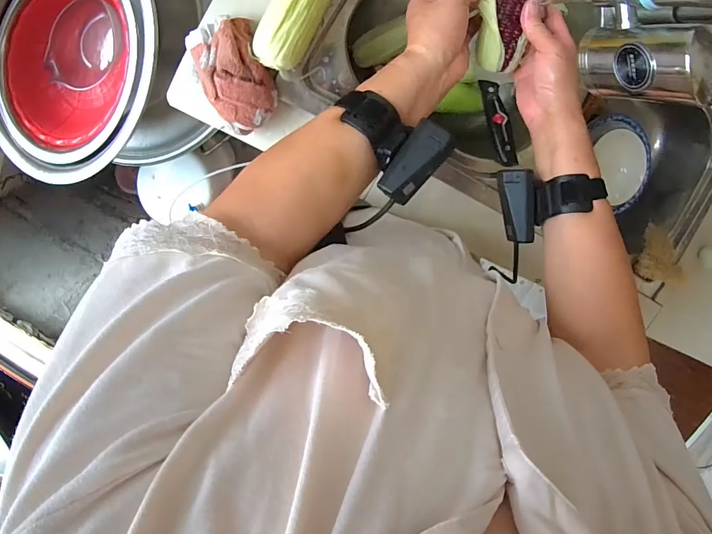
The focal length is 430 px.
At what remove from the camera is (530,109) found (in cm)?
37.8

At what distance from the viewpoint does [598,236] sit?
0.332 metres

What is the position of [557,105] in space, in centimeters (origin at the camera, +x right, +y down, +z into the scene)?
(18.6, -14.9, 34.5)

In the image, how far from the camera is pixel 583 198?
342 millimetres

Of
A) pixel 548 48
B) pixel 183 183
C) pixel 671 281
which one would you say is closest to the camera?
pixel 548 48

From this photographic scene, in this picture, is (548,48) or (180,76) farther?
(180,76)

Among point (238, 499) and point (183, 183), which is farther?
point (183, 183)

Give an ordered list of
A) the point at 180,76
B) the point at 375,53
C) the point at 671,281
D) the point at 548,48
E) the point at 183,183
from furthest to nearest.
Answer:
1. the point at 183,183
2. the point at 671,281
3. the point at 375,53
4. the point at 180,76
5. the point at 548,48

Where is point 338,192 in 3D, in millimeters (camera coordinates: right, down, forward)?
(-14, -59, 337)

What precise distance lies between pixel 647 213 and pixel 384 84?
0.621 metres

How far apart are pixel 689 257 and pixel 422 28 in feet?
2.155

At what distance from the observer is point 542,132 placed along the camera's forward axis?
372 millimetres

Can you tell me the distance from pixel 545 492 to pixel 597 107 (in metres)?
0.666

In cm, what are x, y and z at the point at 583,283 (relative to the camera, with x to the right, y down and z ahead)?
(19.3, 1.9, 32.8)

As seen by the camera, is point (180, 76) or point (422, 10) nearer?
point (422, 10)

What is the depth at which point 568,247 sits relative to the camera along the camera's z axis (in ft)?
1.124

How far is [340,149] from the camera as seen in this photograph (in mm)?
322

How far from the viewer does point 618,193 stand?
64.1 centimetres

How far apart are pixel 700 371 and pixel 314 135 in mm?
1491

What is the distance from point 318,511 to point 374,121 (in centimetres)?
28.0

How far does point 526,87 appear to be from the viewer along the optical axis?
380 millimetres

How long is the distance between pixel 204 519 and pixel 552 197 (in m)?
0.367

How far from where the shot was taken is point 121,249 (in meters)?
0.251
